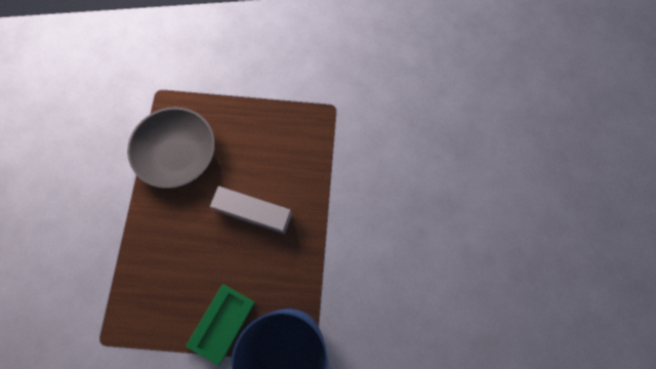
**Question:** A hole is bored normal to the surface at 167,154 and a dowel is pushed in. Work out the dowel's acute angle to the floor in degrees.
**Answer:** 90 deg

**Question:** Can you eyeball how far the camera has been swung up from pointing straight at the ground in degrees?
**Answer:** 16 deg

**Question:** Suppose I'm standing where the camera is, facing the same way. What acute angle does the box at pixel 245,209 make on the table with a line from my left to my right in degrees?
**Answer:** 18 deg

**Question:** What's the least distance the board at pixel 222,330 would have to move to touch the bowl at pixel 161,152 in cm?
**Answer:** 14.6 centimetres

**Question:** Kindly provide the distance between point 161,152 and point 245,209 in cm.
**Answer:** 16.3 centimetres

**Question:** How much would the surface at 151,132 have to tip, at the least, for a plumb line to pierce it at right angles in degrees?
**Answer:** 44 deg

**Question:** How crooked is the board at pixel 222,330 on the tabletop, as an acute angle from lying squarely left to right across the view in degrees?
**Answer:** 62 deg

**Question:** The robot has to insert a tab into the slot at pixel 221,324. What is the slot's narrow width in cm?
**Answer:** 2.5 centimetres

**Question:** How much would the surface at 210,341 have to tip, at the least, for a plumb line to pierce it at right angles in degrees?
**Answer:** 0 deg

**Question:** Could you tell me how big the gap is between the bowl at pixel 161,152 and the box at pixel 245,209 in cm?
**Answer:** 3.1 centimetres

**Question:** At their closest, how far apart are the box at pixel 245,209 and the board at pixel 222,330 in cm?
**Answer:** 9.1 centimetres

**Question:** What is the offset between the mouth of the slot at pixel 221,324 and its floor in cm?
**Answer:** 0.6 centimetres

